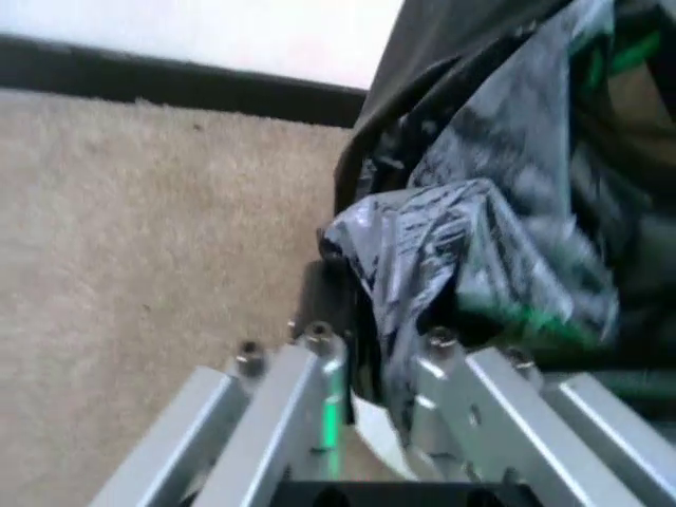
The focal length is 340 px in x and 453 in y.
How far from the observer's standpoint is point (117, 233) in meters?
0.357

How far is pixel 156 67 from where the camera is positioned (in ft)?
1.426

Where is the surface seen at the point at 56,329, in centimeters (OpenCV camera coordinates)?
(-24.5, 4.8, 29.5)

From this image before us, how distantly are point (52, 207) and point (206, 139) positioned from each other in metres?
0.179

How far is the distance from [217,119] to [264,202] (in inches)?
5.07

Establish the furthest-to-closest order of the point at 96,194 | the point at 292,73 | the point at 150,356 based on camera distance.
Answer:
the point at 292,73
the point at 96,194
the point at 150,356

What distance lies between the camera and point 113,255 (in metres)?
0.344

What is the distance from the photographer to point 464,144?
4.74 inches

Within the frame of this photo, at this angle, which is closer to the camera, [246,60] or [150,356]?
[150,356]

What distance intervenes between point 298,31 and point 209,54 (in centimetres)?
11.8

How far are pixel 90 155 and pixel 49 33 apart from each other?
11.5cm

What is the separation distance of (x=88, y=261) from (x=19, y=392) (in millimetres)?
102

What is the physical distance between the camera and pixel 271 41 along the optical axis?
0.446 meters

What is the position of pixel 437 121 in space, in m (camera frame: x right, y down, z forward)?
(0.038, -0.038, 0.128)

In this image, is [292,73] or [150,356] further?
[292,73]

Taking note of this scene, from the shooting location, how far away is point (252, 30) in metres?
0.432

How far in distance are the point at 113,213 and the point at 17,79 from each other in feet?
0.632

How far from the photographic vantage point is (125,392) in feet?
0.937

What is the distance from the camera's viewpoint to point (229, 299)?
0.355 meters

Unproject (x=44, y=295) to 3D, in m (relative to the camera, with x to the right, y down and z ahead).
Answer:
(-0.265, 0.027, 0.306)

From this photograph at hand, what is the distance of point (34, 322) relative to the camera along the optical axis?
0.961ft

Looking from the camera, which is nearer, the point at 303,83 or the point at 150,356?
the point at 150,356

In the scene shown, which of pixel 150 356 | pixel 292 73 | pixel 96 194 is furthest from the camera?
pixel 292 73
